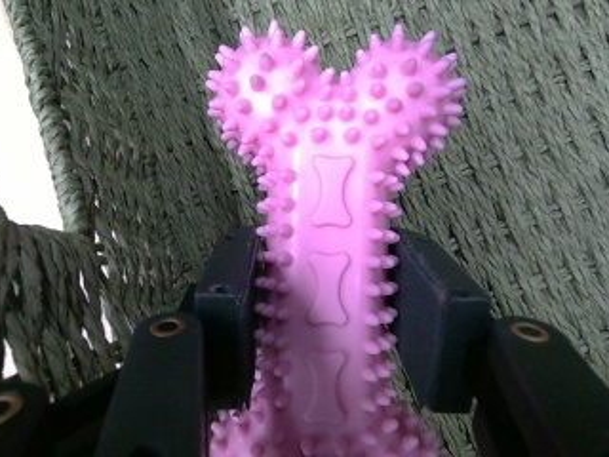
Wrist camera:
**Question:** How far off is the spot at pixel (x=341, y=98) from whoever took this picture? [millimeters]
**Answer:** 77 millimeters

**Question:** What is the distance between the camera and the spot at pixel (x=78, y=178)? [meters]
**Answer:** 0.112 meters

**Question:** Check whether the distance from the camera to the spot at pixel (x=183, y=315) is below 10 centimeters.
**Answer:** yes

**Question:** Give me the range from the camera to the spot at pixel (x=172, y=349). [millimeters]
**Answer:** 60 millimeters

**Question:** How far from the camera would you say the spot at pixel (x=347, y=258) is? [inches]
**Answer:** 2.9 inches

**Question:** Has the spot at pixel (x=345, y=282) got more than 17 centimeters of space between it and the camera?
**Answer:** no

